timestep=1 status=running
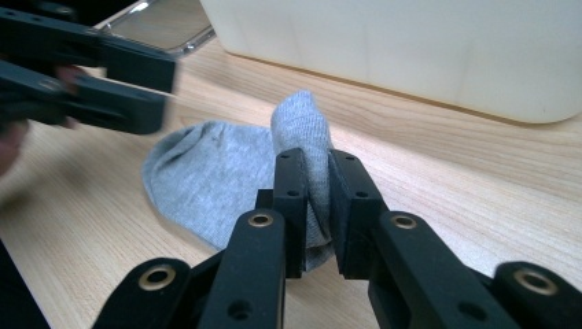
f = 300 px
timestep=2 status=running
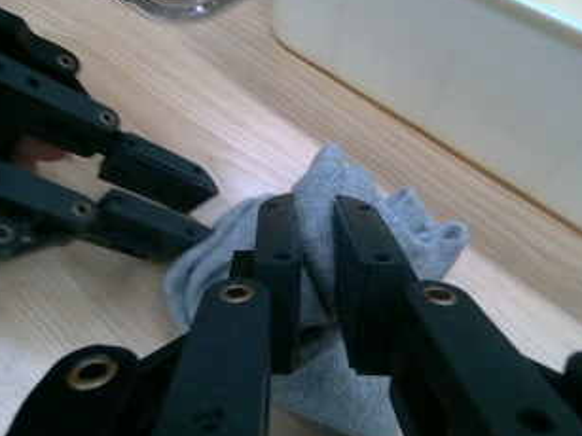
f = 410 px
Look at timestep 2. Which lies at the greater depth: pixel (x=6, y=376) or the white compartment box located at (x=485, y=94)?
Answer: the white compartment box located at (x=485, y=94)
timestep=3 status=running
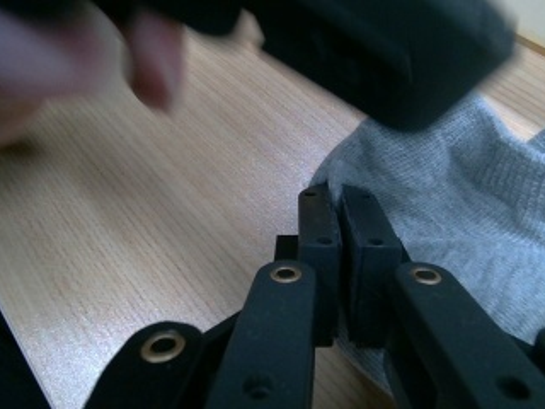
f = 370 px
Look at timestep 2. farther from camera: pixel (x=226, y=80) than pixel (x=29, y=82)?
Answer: yes
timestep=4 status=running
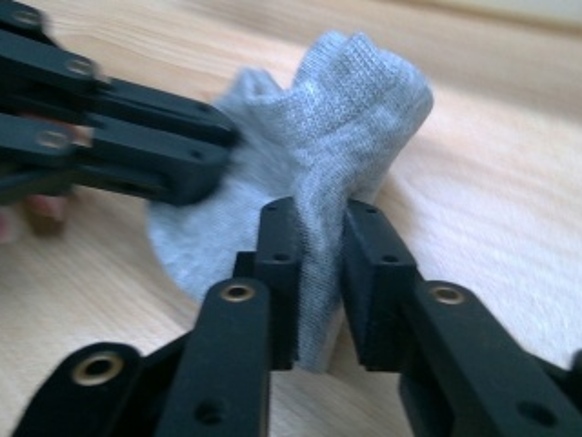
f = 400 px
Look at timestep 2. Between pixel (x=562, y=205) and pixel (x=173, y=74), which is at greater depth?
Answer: pixel (x=173, y=74)
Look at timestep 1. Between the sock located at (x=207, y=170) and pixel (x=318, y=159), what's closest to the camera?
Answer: pixel (x=318, y=159)
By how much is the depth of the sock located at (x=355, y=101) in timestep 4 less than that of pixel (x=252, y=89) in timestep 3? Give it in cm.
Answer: 7.2 cm
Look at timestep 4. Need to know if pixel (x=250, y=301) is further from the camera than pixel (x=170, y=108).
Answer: no
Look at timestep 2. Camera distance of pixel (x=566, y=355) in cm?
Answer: around 15.7 cm
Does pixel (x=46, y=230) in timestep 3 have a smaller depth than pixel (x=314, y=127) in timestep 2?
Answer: yes
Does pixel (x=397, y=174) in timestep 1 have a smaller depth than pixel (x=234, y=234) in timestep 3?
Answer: no
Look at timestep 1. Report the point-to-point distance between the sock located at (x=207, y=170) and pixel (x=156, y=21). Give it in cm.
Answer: around 30.9 cm
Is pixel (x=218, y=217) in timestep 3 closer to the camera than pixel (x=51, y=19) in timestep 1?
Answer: yes
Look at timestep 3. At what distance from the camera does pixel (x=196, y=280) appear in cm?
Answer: around 11.6 cm
